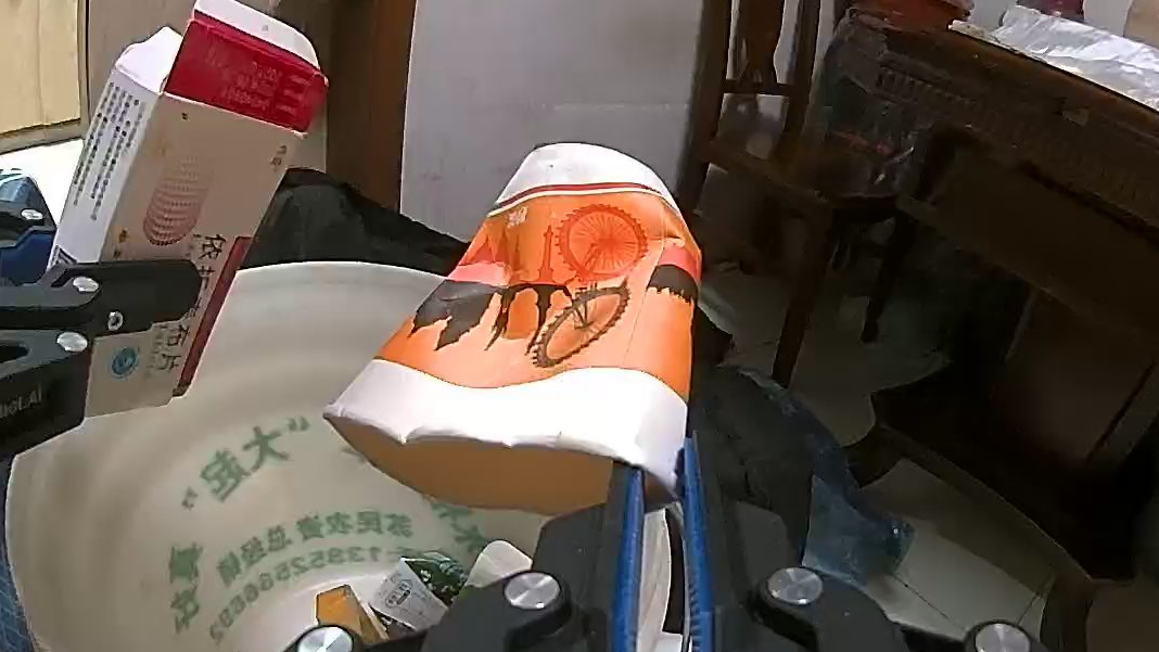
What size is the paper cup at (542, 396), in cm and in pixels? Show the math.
Real size ~ 8.3 cm
Edge pixels: (456, 506), (683, 218)
Size in pixels = sqrt((683 - 456)**2 + (506 - 218)**2) = 367 px
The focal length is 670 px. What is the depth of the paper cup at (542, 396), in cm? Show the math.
Depth = focal length * real size / size in pixels = 670 * 8.3 / 367 = 15.2 cm
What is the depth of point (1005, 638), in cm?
6.3
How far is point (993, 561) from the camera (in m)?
0.956
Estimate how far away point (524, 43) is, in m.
1.096
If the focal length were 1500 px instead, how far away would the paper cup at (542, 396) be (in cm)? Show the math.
Depth = focal length * real size / size in pixels = 1500 * 8.3 / 367 = 33.9 cm
